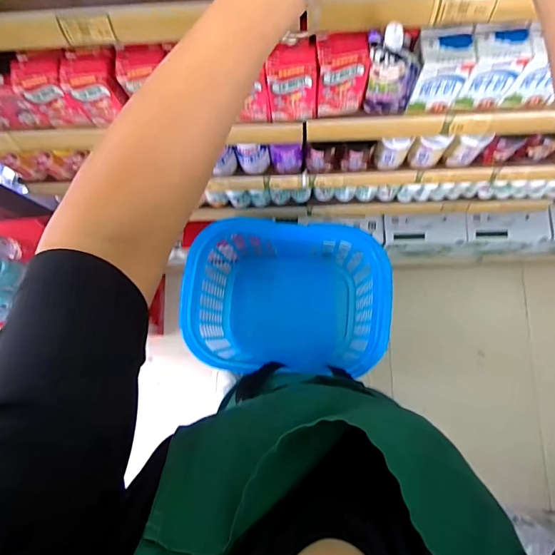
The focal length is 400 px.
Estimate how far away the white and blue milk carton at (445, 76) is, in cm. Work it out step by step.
Edge pixels: (451, 28), (434, 112)
Physical span ~ 11.7 cm
Span in the image = sqrt((451 - 434)**2 + (112 - 28)**2) = 86 px
Depth = focal length * physical span / span in the image = 400 * 11.7 / 86 = 54.4 cm
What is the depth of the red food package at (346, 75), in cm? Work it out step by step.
Edge pixels: (342, 33), (343, 115)
Physical span ~ 11.5 cm
Span in the image = sqrt((343 - 342)**2 + (115 - 33)**2) = 82 px
Depth = focal length * physical span / span in the image = 400 * 11.5 / 82 = 56.1 cm
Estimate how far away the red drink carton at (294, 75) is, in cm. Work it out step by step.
Edge pixels: (288, 44), (295, 121)
Physical span ~ 10.9 cm
Span in the image = sqrt((295 - 288)**2 + (121 - 44)**2) = 77 px
Depth = focal length * physical span / span in the image = 400 * 10.9 / 77 = 56.6 cm
